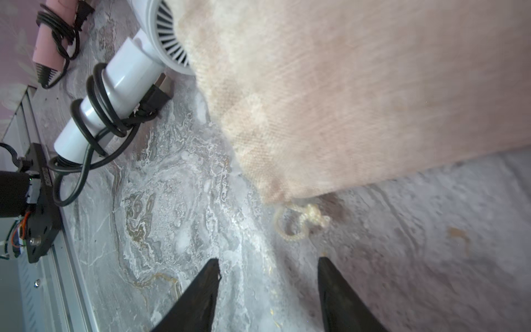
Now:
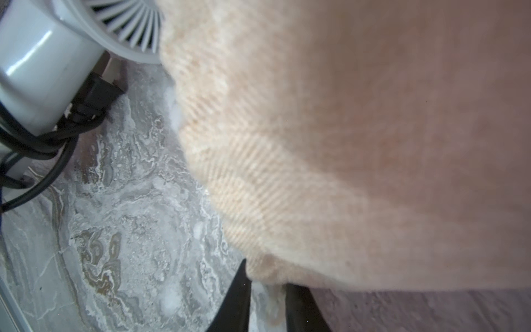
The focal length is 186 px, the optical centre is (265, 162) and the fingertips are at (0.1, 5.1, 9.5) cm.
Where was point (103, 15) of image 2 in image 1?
[166, 45]
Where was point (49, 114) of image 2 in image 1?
[127, 107]
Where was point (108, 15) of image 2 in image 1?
[168, 45]
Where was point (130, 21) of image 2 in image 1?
[178, 49]
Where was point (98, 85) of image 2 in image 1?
[156, 92]
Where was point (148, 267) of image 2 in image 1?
[170, 217]
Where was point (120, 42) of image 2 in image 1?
[173, 60]
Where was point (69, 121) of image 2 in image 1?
[136, 114]
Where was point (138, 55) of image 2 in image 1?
[182, 69]
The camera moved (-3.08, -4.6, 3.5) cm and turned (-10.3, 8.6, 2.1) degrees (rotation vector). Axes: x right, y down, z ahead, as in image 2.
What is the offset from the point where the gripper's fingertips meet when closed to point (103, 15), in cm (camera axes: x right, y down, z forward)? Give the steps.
In image 1: (166, 45)
Lens distortion: small, but non-square pixels can throw off triangulation
Depth by eye ≈ 7.6 cm
Right of the camera ≈ -6.6 cm
Down from the camera ≈ -5.6 cm
Offset = (right, down, depth) − fingertips = (-6.6, -5.6, 7.6) − (0.1, 5.1, 9.5) = (-6.7, -10.7, -1.9) cm
Is that point where the fingertips would close? no
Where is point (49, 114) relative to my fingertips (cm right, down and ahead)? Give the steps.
In image 1: (127, 107)
Lens distortion: small
Without the rotation = (127, 107) rotated by (10.3, -8.6, -2.1) degrees = (61, 64)
Shift in y = 64 − 114 = -50 px
Pixels from centre = 64 − 162 = -98 px
Depth = (focal length × move down − pixels from centre × move ahead) / shift = (186 × (-4.6) − (-98) × 3.5) / (-50) = (-855.6 − (-343)) / (-50) = -512.6 / (-50) = 10.3 cm
Right of the camera ≈ -12.0 cm
Down from the camera ≈ -2.5 cm
Offset = (right, down, depth) − fingertips = (-12.0, -2.5, 10.3) − (0.1, 5.1, 9.5) = (-12.1, -7.6, 0.8) cm
Is that point where the fingertips would close? no
